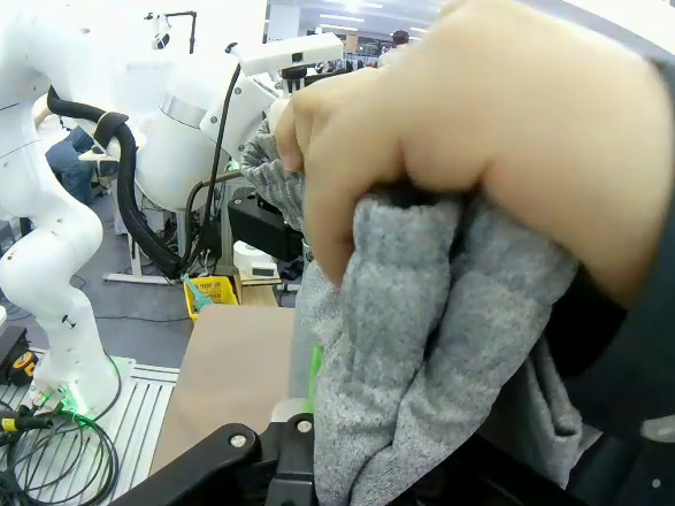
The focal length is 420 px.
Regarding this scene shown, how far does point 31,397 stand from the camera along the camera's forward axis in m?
0.64

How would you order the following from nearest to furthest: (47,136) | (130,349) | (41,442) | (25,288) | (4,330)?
(25,288) → (41,442) → (4,330) → (130,349) → (47,136)

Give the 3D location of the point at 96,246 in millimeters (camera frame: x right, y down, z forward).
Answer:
(-443, -13, 677)

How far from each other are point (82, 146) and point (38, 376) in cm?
218.4

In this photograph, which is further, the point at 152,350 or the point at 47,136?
the point at 47,136

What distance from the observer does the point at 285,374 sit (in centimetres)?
71.7

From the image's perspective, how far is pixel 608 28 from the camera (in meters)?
3.44

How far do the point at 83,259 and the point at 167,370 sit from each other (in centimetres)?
33.3

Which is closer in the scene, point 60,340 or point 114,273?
point 60,340

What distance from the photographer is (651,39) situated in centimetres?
313.1

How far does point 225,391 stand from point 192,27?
2179mm

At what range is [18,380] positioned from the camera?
2.272 feet

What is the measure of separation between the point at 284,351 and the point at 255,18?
3587 millimetres

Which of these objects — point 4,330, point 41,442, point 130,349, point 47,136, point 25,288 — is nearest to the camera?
point 25,288

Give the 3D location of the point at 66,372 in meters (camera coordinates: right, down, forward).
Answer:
(-0.511, 0.221, 0.645)

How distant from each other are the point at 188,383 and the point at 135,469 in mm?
202

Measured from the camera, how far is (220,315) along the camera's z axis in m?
0.85

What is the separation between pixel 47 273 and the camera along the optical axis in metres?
0.55

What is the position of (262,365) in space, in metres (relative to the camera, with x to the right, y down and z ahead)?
(-0.136, 0.203, 0.731)

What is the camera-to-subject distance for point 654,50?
334.9 centimetres

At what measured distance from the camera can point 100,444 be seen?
63.6 centimetres

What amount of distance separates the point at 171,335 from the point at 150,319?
201 millimetres

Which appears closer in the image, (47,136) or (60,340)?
(60,340)
